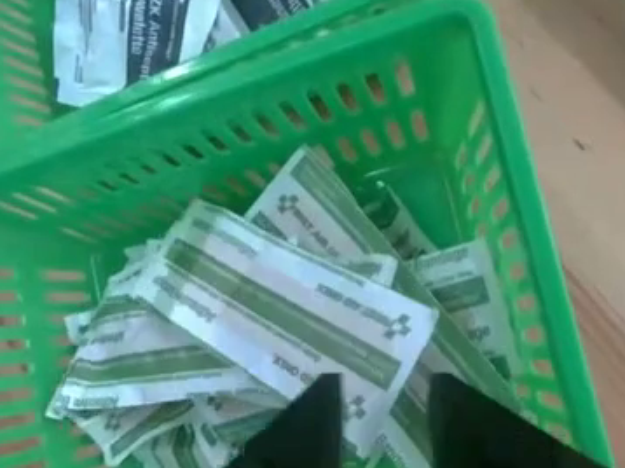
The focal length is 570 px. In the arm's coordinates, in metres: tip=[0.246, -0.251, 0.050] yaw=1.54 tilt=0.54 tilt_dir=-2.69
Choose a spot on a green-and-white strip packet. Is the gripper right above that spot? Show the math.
Green-and-white strip packet: pixel (299, 320)
Where the gripper would land: (399, 388)
Offset right in the image: about -0.023 m
Offset up in the image: about 0.015 m
Image right, in the arm's axes = (cos(yaw), sin(yaw)) = (cos(1.54), sin(1.54)) = (0.031, 1.000)
Image up, in the arm's axes = (-sin(yaw), cos(yaw)) = (-1.000, 0.031)
Move = offset right * image right + offset up * image up = -0.023 * (0.031, 1.000) + 0.015 * (-1.000, 0.031) = (-0.016, -0.023) m
Target = tip + move = (0.246, -0.251) + (-0.016, -0.023) = (0.230, -0.274) m
Length of the move = sqrt((-0.016)^2 + (-0.023)^2) = 0.028 m
Lined up (within 0.02 m)? 0.028 >= 0.02, so no
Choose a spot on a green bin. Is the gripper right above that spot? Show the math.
Green bin: pixel (388, 93)
Where the gripper would land: (399, 388)
Offset right in the image: about -0.003 m
Offset up in the image: about 0.071 m
Image right, in the arm's axes = (cos(yaw), sin(yaw)) = (cos(1.54), sin(1.54)) = (0.031, 1.000)
Image up, in the arm's axes = (-sin(yaw), cos(yaw)) = (-1.000, 0.031)
Move = offset right * image right + offset up * image up = -0.003 * (0.031, 1.000) + 0.071 * (-1.000, 0.031) = (-0.071, -0.001) m
Target = tip + move = (0.246, -0.251) + (-0.071, -0.001) = (0.175, -0.252) m
Length of the move = sqrt((-0.071)^2 + (-0.001)^2) = 0.071 m
Lined up (within 0.02 m)? 0.071 >= 0.02, so no
